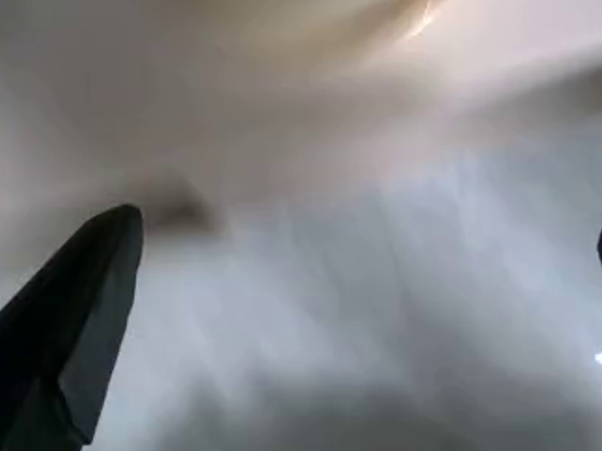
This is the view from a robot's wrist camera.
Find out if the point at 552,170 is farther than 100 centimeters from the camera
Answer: no
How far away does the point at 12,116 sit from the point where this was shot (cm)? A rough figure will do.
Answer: 28
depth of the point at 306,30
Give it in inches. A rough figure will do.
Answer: 10
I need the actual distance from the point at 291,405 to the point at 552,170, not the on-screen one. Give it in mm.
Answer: 370
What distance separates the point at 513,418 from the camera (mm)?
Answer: 612
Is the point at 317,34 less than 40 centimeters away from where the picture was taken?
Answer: yes
